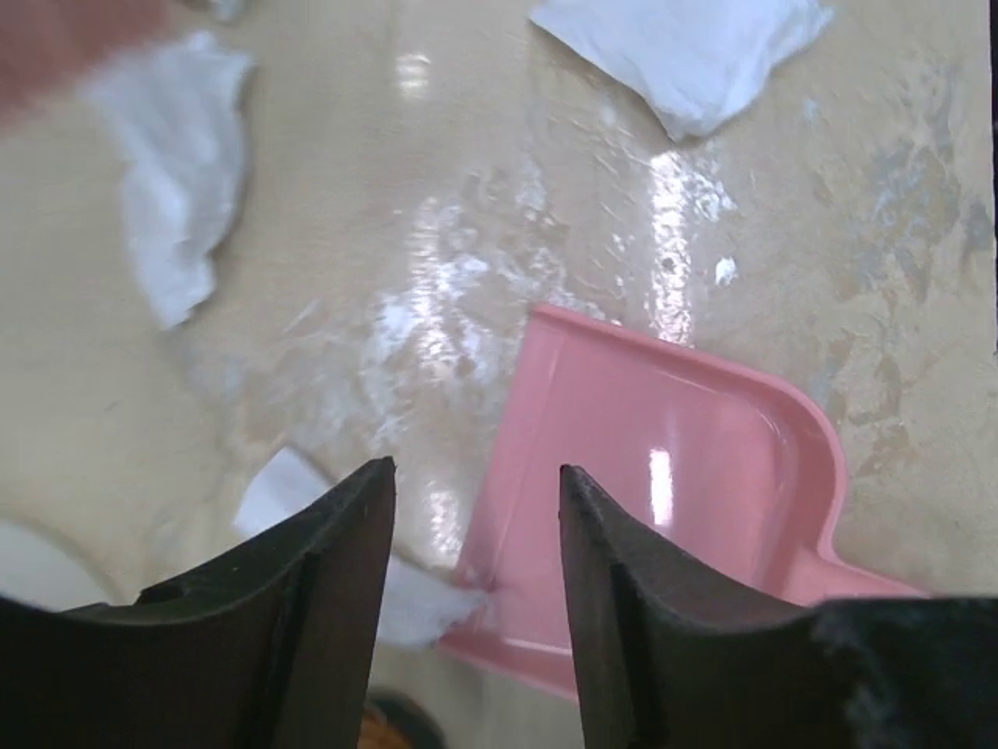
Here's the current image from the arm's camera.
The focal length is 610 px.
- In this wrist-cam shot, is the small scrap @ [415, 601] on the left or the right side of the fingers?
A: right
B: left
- B
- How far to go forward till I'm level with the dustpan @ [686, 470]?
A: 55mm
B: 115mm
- A
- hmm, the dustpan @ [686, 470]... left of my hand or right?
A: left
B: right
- B
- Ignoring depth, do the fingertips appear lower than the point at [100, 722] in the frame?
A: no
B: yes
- A
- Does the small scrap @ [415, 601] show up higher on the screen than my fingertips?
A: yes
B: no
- B
